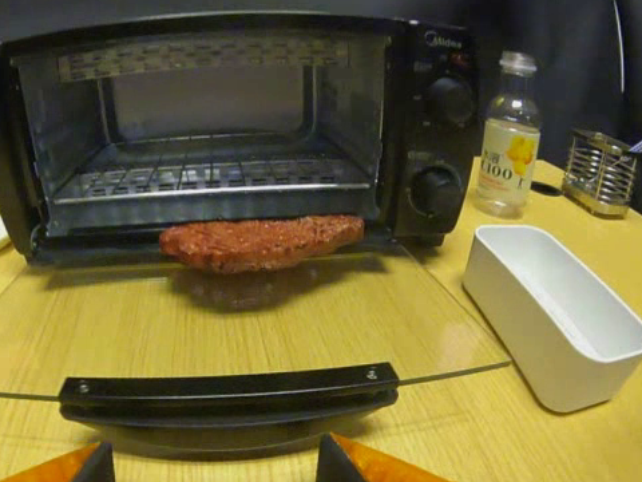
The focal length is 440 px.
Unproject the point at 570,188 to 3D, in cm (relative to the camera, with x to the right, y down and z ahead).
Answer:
(32.5, -8.0, 47.9)

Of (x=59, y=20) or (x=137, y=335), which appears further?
(x=59, y=20)

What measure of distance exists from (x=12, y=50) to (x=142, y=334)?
216 millimetres

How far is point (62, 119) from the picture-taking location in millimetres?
283

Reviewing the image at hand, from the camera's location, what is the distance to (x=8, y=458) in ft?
0.426

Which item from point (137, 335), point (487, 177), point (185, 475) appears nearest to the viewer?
point (185, 475)

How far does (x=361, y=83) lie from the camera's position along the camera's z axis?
0.968 feet

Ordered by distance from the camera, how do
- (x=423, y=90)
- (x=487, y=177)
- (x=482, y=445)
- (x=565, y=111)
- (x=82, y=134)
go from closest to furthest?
(x=482, y=445), (x=423, y=90), (x=82, y=134), (x=487, y=177), (x=565, y=111)

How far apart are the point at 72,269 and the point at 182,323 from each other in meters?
0.112

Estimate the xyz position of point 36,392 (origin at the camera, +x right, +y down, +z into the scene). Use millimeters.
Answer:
(-142, 89, 170)

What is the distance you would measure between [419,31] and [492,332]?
0.215 metres

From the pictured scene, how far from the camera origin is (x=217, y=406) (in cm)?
14.0

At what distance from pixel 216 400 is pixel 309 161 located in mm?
271

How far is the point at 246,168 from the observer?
34.4 cm

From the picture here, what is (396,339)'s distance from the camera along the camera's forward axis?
241 mm

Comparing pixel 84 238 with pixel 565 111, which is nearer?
pixel 84 238

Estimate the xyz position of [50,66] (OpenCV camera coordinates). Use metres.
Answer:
(-0.186, -0.152, 0.242)

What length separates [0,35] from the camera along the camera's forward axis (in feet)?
1.331

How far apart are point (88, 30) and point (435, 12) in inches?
23.82

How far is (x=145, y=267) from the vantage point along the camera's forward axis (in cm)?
28.4

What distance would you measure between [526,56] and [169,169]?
1.189ft

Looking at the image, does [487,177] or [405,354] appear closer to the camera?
[405,354]

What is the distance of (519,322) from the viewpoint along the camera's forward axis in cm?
21.9
